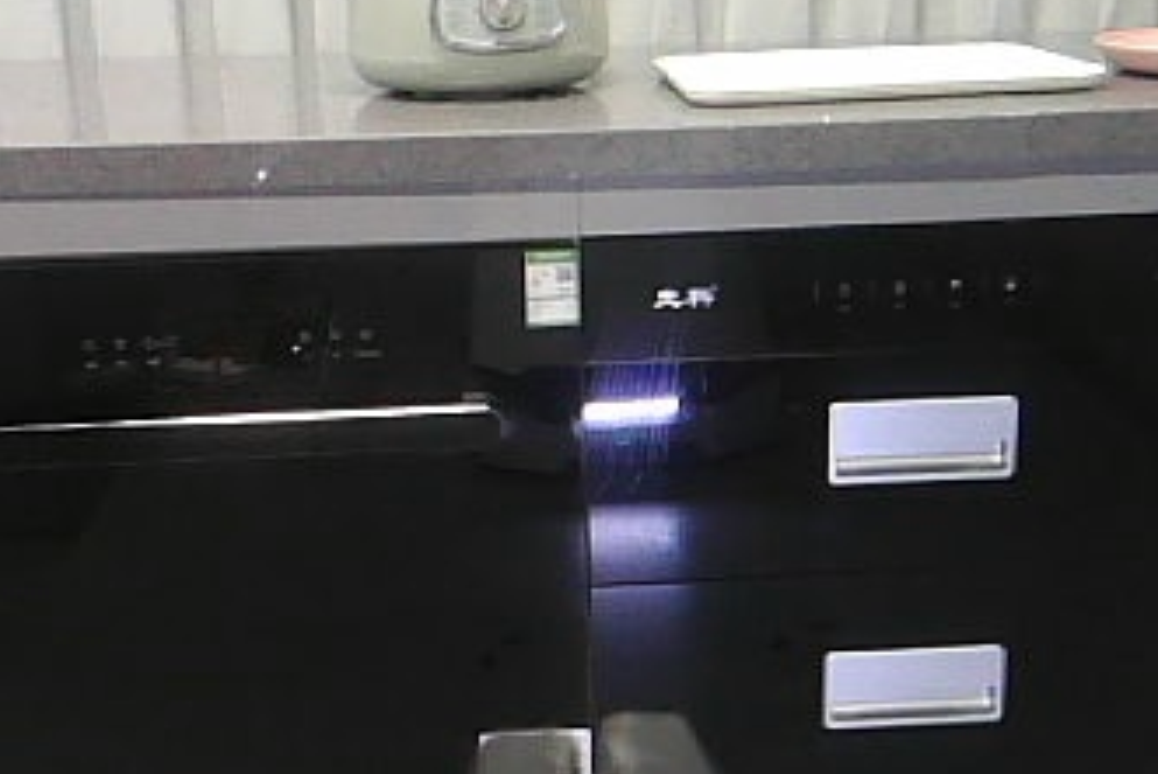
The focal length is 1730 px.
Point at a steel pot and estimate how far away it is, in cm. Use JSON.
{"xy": [453, 12], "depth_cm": 150.3}
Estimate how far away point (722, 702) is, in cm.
155.5
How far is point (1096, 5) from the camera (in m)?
2.013
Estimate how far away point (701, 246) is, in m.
1.426
